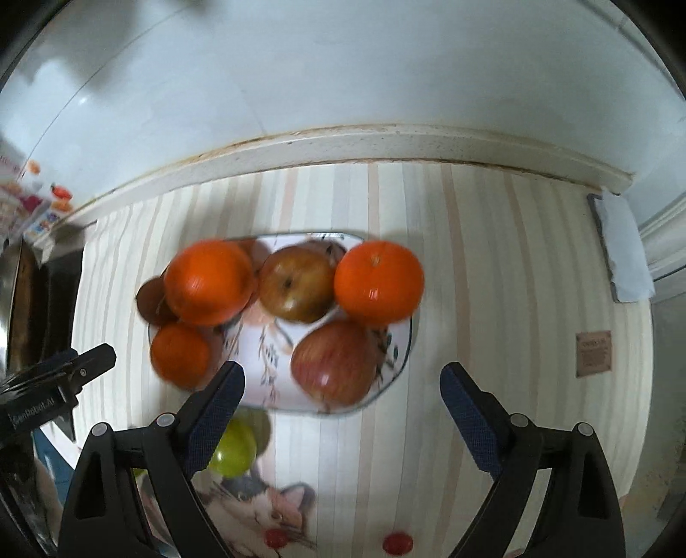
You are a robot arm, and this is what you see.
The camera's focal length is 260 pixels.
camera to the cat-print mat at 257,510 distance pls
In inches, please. approx. 8 inches
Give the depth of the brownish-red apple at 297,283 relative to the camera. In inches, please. approx. 7 inches
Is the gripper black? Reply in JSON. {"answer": "yes"}
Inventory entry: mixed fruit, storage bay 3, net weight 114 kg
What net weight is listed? 114 kg
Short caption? Fruit on a striped tabletop
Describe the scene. A patterned white plate holding orange and reddish-brown fruits sits on a striped surface, with a green fruit beside it. Two black gripper fingers reach in from the bottom, near a picture of a cat. A pale wall runs along the back.
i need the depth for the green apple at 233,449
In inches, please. approx. 7 inches
